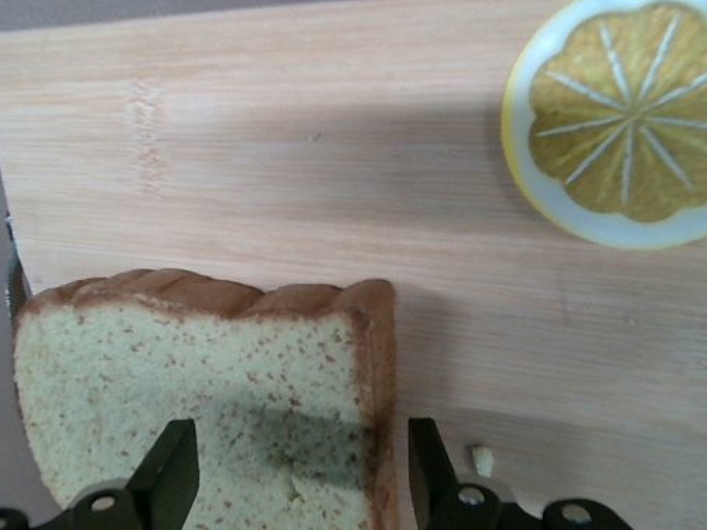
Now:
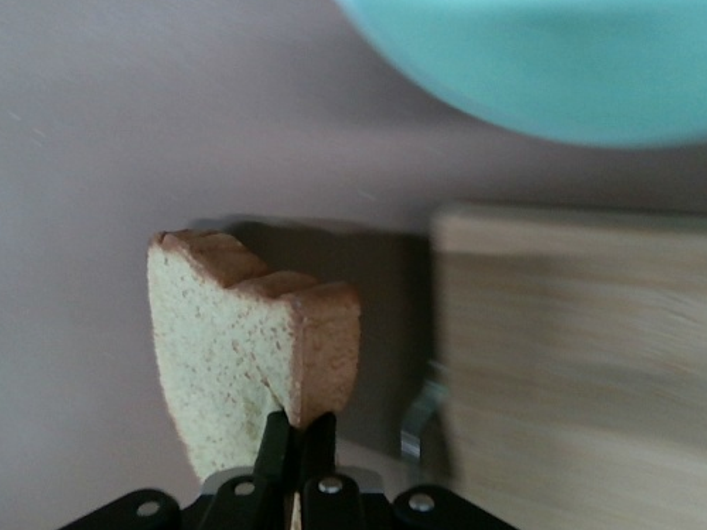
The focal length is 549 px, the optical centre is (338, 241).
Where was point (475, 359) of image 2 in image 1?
[25, 185]
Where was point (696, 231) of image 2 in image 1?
[144, 18]
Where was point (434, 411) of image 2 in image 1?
[17, 258]
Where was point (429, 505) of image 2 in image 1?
on the gripper
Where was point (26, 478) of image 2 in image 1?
out of view
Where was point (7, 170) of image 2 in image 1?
out of view
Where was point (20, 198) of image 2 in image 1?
out of view
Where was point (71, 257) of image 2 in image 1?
out of view
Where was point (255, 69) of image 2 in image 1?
out of view
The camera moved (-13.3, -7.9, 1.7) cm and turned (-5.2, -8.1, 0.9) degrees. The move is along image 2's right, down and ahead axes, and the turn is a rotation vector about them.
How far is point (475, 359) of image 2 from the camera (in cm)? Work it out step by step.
Match in image 1: (25, 185)
Lens distortion: small
Without the rotation = (25, 185) rotated by (5.2, 8.1, -0.9) degrees = (117, 144)
Parallax in x = 117 - 475 = -358 px
Pixels from centre = 117 - 338 = -221 px
Depth = (focal length × move right - pixels from centre × move ahead) / parallax = (549 × (-13.3) - (-221) × 1.7) / (-358) = (-7301.7 - (-375.7)) / (-358) = -6926 / (-358) = 19.3 cm
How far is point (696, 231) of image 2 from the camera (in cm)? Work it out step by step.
Match in image 1: (144, 18)
Lens distortion: small
Without the rotation = (144, 18) rotated by (5.2, 8.1, -0.9) degrees = (218, -30)
Parallax in x = 218 - 696 = -478 px
Pixels from centre = 218 - 338 = -120 px
Depth = (focal length × move right - pixels from centre × move ahead) / parallax = (549 × (-13.3) - (-120) × 1.7) / (-478) = (-7301.7 - (-204)) / (-478) = -7097.7 / (-478) = 14.8 cm
